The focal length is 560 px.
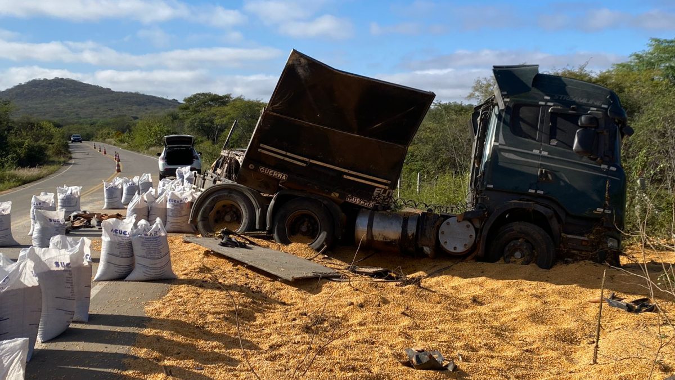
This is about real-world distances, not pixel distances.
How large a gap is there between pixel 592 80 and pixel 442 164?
625cm

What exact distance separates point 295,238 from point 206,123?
1757 inches

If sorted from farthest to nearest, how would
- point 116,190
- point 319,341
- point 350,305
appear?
point 116,190 > point 350,305 > point 319,341

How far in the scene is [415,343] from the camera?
513cm

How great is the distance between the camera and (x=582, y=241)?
7.82 metres

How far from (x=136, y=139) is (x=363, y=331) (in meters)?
69.2

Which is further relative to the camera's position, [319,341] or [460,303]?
[460,303]

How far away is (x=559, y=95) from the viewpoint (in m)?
7.95

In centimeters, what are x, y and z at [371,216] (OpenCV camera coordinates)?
(52, 41, 867)

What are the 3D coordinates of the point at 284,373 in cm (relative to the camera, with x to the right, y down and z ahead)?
(-39, 138, 423)

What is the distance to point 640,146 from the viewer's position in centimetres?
1416

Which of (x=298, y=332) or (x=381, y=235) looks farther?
(x=381, y=235)

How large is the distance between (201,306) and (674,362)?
4.30m

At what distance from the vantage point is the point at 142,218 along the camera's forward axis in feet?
32.1

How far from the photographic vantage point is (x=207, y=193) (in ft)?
31.2

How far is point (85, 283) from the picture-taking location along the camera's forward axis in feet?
16.7

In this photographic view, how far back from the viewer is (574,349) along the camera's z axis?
17.3 ft

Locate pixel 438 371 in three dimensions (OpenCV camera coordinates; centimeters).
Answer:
(80, 143, 446)

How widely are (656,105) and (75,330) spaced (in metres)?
14.5

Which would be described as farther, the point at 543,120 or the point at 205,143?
the point at 205,143

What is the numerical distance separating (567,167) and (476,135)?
4.88ft

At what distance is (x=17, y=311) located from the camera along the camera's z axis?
4102 millimetres

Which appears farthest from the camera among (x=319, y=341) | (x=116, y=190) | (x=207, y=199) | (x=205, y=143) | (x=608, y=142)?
(x=205, y=143)
